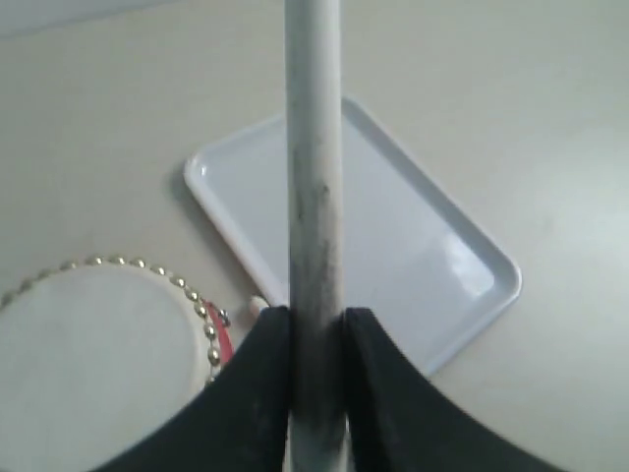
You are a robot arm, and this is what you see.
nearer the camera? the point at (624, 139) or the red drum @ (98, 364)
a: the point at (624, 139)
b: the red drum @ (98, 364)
b
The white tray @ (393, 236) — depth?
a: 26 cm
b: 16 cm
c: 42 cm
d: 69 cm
c
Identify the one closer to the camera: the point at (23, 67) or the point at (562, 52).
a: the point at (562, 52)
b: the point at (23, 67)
b
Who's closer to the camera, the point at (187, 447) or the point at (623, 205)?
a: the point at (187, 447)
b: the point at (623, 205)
a
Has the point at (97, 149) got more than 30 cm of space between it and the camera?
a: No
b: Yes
b
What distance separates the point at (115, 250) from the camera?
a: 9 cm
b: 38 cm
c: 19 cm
b
